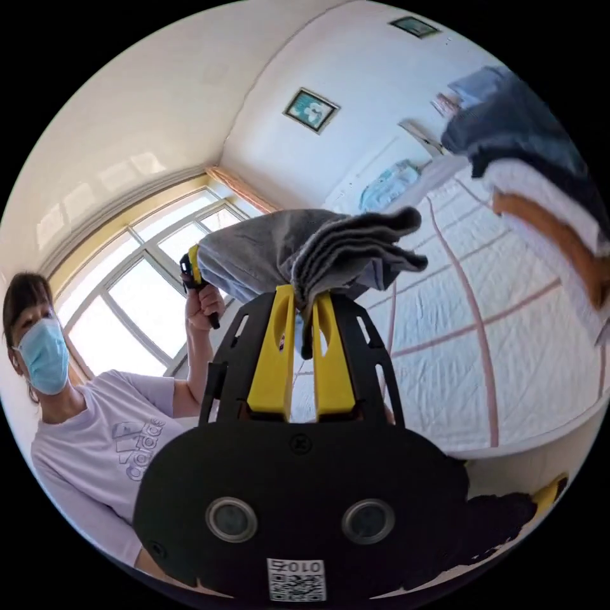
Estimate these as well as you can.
Of the two, the point at (227, 416) and the point at (465, 302), which one is farther back?
=> The point at (465, 302).
camera distance: the point at (178, 196) less than the point at (277, 391)? (Y/N)
=> N.
Say the depth of the point at (456, 244). Use m.
=> 0.340 m.
In three-dimensional space, how far apart are the point at (227, 416) and the point at (463, 321) in m?
=> 0.339 m.
